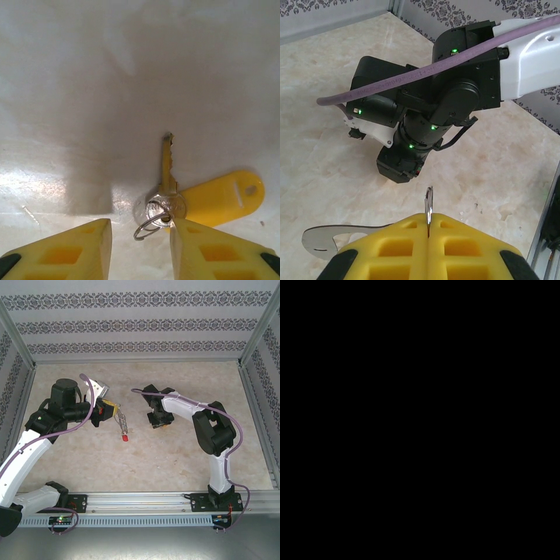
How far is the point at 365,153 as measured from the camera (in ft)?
1.469

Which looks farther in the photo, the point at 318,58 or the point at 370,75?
the point at 318,58

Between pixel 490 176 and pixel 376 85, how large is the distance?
0.379 meters

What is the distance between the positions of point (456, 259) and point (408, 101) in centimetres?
19.3

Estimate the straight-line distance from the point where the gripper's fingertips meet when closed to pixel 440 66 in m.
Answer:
0.138

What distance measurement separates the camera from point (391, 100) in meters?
0.250

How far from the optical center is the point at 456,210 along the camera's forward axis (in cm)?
43.2

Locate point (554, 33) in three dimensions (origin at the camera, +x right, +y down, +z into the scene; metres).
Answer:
(0.111, -0.088, 0.185)

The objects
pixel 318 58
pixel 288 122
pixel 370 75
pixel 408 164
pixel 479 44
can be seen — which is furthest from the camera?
pixel 318 58

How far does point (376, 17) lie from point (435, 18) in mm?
198

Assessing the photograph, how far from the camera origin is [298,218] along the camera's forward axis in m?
0.351

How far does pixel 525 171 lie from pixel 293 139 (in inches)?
19.93

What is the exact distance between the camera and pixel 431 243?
6.8cm

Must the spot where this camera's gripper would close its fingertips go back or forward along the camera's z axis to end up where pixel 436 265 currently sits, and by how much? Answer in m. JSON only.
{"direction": "back", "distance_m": 0.036}

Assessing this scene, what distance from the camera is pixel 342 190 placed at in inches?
15.54

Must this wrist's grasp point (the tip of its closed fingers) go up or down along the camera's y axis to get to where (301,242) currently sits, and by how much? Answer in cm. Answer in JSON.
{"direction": "down", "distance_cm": 11.4}

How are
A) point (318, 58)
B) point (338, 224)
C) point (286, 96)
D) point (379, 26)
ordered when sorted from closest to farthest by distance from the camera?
point (338, 224)
point (286, 96)
point (318, 58)
point (379, 26)

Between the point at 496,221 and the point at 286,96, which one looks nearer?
the point at 496,221

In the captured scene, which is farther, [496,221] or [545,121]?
[545,121]

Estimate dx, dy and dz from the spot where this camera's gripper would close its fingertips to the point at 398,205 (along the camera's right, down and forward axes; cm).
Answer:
(-4.1, 8.1, 31.4)

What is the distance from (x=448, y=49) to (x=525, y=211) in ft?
1.323

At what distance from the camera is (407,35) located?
2.420 feet

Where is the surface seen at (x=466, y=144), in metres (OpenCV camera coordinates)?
(0.109, 0.012, 0.537)

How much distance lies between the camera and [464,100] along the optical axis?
0.207 metres

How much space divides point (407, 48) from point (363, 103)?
20.01 inches

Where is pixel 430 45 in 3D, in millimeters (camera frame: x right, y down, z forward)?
(35, -308, 746)

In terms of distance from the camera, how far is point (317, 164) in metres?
0.409
